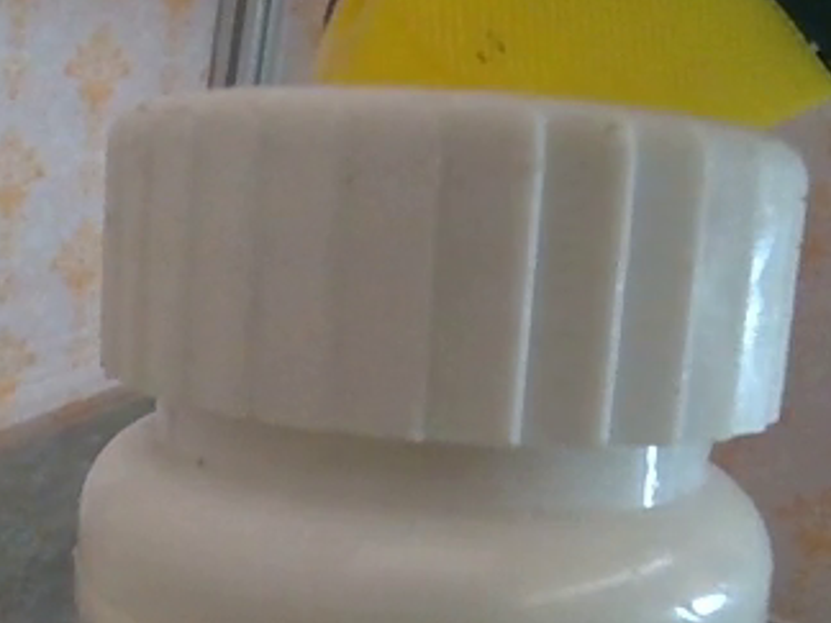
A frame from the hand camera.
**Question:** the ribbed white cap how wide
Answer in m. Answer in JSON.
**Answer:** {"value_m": 0.015}

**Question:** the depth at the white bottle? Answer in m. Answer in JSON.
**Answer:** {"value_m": 0.047}

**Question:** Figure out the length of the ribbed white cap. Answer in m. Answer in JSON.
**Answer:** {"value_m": 0.037}

